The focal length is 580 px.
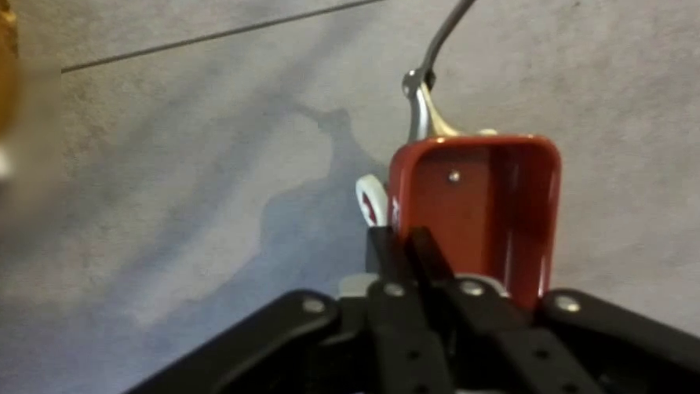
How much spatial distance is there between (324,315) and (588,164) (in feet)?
0.55

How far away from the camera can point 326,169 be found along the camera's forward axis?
215 mm

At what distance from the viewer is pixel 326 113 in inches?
8.26

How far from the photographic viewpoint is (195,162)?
0.20 meters

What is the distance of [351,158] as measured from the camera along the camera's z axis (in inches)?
8.54

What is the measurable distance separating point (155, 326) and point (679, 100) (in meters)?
0.23

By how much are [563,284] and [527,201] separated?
97 mm

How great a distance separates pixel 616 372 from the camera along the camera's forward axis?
115 mm

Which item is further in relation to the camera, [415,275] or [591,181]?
[591,181]

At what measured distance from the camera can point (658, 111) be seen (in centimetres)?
24.8

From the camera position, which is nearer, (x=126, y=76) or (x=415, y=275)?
(x=415, y=275)

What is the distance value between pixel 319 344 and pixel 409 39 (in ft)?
0.43

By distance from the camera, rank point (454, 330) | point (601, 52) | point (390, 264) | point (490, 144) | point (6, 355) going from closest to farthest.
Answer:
point (454, 330) < point (390, 264) < point (490, 144) < point (6, 355) < point (601, 52)

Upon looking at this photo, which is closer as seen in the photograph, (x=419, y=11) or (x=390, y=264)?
(x=390, y=264)

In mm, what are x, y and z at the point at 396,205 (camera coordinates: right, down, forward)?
(13, 2, 166)

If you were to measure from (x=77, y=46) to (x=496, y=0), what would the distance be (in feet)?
0.48

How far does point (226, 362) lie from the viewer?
0.327ft

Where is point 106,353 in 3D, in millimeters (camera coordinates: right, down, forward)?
(-92, 59, 209)

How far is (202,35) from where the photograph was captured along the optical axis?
191 mm

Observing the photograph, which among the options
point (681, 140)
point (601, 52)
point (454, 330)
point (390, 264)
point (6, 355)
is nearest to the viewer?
point (454, 330)

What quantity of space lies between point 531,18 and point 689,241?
12.8 centimetres

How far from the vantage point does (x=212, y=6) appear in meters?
0.19

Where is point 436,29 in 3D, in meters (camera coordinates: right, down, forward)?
(0.031, -0.061, 0.213)
